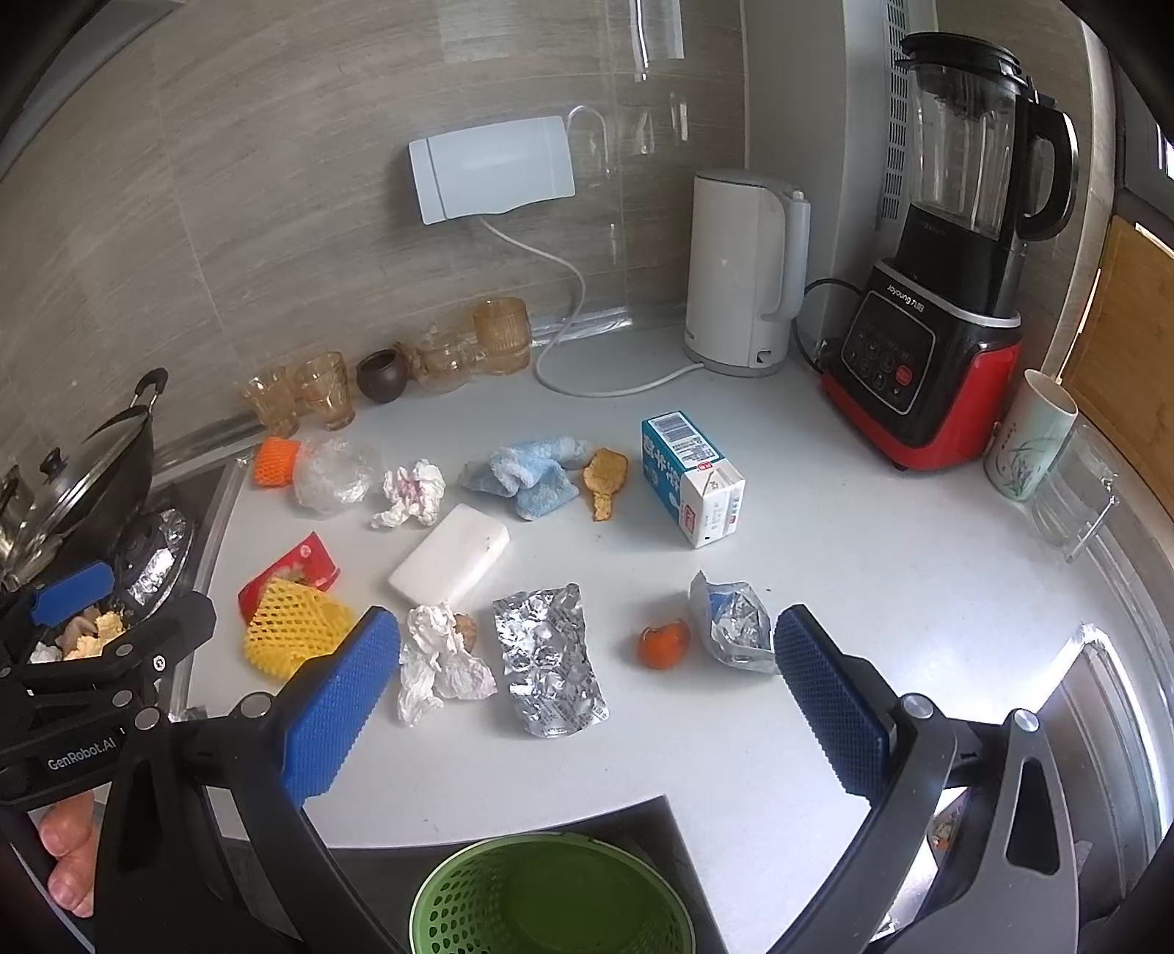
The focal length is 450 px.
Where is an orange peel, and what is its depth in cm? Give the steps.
Pixel: (665, 644)
Edge pixels: (637, 653), (689, 642)
Apparent size = √((689 - 637)² + (653 - 642)²) = 53 px
Physical size ≈ 3.6 cm
Distance = focal length · physical size / apparent size = 450 · 3.6 / 53 = 30.6 cm
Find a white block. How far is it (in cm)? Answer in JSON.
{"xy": [450, 556], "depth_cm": 36.4}
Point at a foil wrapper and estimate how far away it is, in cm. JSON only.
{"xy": [734, 621], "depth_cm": 27.5}
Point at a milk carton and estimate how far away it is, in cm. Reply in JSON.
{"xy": [690, 478], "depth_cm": 34.3}
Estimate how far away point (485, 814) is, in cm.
23.2
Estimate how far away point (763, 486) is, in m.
0.416
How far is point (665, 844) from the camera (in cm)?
21.4
